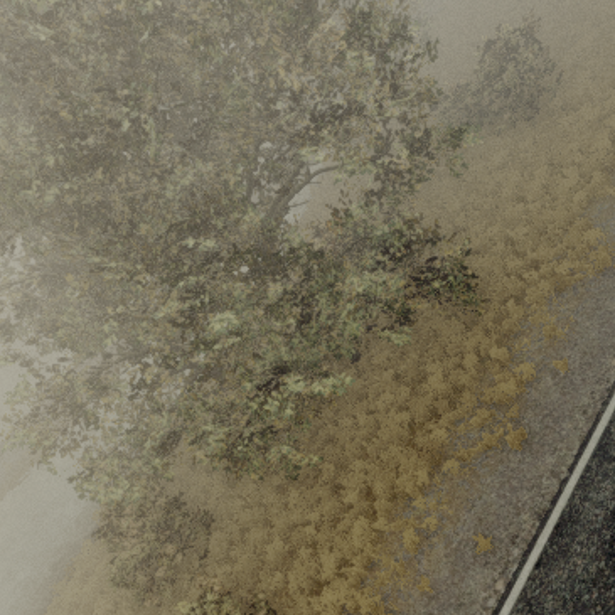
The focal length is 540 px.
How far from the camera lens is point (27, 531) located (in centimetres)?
2484

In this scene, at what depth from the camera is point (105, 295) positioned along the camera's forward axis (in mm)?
14764

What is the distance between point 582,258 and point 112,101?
13.0 m

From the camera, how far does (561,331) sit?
14093 mm

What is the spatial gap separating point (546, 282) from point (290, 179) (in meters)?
7.88

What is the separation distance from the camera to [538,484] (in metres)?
11.4

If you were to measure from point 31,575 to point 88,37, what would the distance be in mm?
20873

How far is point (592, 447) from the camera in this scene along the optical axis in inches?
438

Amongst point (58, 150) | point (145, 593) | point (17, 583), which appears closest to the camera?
point (58, 150)

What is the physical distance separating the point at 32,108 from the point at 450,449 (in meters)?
12.1

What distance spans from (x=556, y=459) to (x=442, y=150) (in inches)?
326

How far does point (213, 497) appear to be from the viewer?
17341 mm

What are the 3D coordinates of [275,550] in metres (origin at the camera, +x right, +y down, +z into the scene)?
(-0.85, 6.61, 13.97)

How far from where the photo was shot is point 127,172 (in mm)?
12501

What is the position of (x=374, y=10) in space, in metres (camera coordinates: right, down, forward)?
(1.50, -6.42, 12.60)

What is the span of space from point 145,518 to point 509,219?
15.0 m

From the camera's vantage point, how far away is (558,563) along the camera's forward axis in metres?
9.75

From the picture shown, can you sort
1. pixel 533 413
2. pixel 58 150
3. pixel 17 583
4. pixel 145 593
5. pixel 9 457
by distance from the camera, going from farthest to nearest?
pixel 9 457
pixel 17 583
pixel 145 593
pixel 533 413
pixel 58 150

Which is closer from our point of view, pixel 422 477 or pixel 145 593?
pixel 422 477

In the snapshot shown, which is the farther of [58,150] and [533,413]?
[533,413]

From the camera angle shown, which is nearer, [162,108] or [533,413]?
[162,108]

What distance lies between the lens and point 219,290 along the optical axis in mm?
12369
